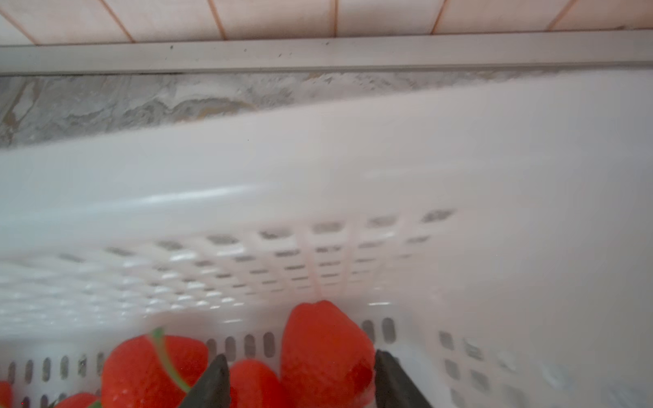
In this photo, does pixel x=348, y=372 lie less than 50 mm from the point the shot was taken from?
No.
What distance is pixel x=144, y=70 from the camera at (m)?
0.169 m.
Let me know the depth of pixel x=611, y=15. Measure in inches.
6.9 in.
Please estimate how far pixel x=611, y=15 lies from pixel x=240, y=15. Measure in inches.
8.6 in.
